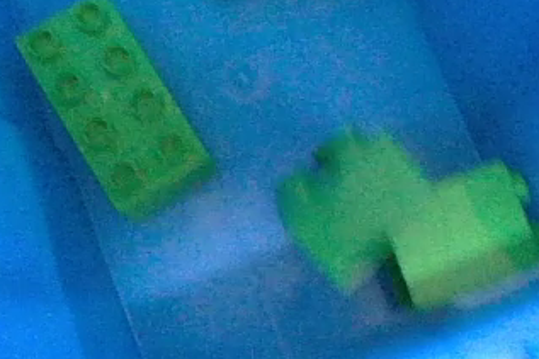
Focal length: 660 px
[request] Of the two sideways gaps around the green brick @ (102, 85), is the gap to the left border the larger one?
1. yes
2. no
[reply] 2
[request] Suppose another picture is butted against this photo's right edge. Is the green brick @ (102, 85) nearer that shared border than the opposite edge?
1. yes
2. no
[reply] 2
